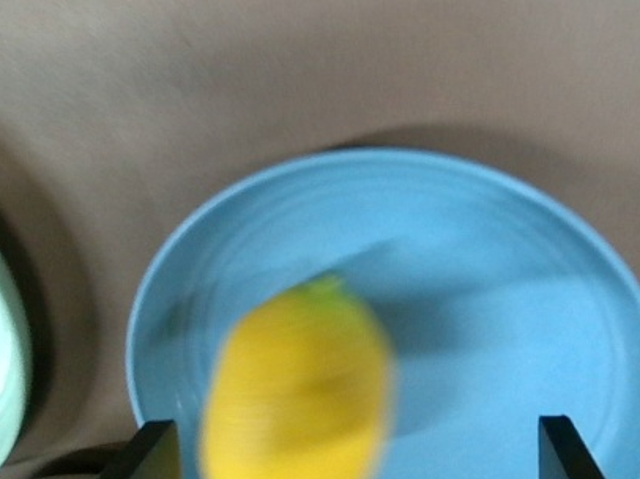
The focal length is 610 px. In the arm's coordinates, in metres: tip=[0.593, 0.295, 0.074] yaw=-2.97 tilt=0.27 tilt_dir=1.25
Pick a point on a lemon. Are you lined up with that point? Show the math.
Lemon: pixel (297, 410)
Spot straight below the gripper: (392, 305)
Gap right in the picture ≈ -0.022 m
Gap up in the picture ≈ -0.007 m
Picture right, in the arm's axes = (cos(yaw), sin(yaw)) = (cos(-2.97), sin(-2.97)) = (-0.985, -0.171)
Picture up, in the arm's axes = (-sin(yaw), cos(yaw)) = (0.171, -0.985)
Move = gap right × picture right + gap up × picture up = -0.022 × (-0.985, -0.171) + (-0.007) × (0.171, -0.985) = (0.020, 0.011) m
Goal = tip + move = (0.593, 0.295) + (0.020, 0.011) = (0.613, 0.306) m
Length of the move = √(0.020² + 0.011²) = 0.023 m
Lined up (within 0.02 m)? 0.023 ≥ 0.02, so no
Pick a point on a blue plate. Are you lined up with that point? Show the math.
Blue plate: pixel (524, 345)
Spot straight below the gripper: (392, 305)
Gap right in the picture ≈ 0.048 m
Gap up in the picture ≈ -0.013 m
Picture right, in the arm's axes = (cos(yaw), sin(yaw)) = (cos(-2.97), sin(-2.97)) = (-0.985, -0.171)
Picture up, in the arm's axes = (-sin(yaw), cos(yaw)) = (0.171, -0.985)
Move = gap right × picture right + gap up × picture up = 0.048 × (-0.985, -0.171) + (-0.013) × (0.171, -0.985) = (-0.050, 0.005) m
Goal = tip + move = (0.593, 0.295) + (-0.050, 0.005) = (0.543, 0.300) m
Length of the move = √((-0.050)² + 0.005²) = 0.050 m
Lined up (within 0.02 m)? 0.050 ≥ 0.02, so no
